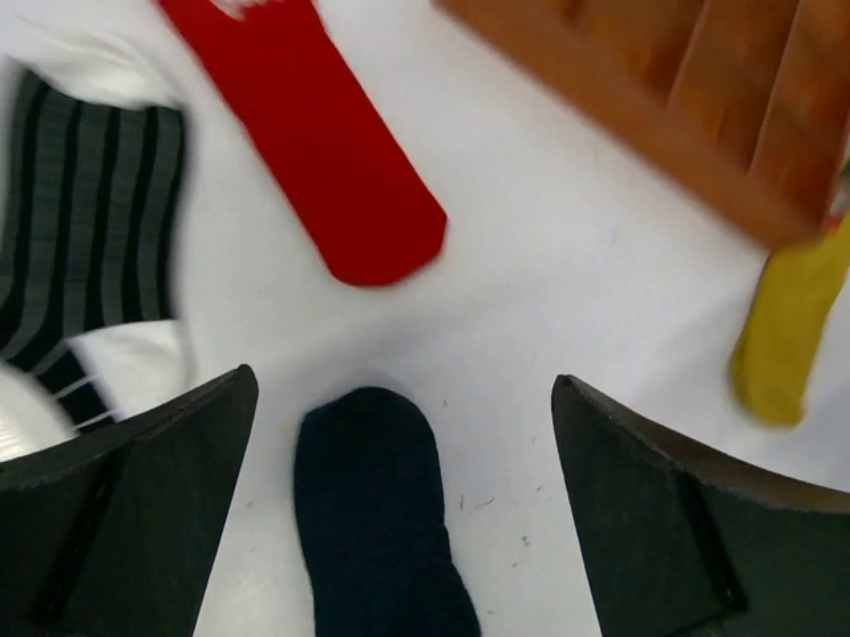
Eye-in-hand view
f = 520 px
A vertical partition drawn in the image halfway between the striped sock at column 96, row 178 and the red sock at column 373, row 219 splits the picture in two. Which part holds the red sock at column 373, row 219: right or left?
right
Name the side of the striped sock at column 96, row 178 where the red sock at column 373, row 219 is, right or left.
right
